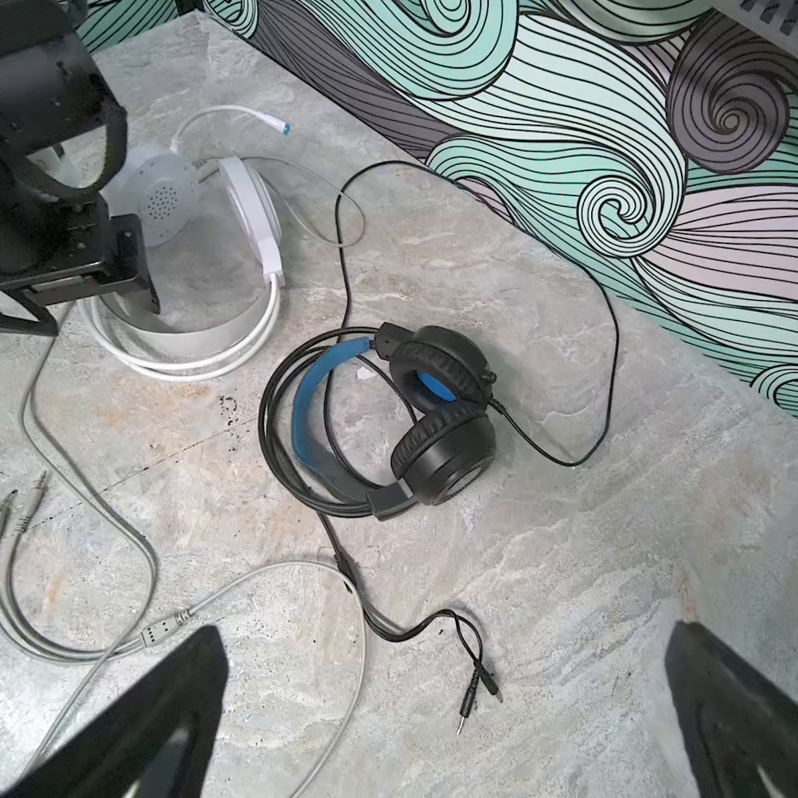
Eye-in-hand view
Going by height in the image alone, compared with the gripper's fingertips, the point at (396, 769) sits lower.
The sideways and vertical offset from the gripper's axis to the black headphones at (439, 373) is 0.2 centimeters to the left and 8.3 centimeters down.
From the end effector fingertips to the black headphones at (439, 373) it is 32.4 centimeters.
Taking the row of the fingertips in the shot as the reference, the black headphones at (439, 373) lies above it.
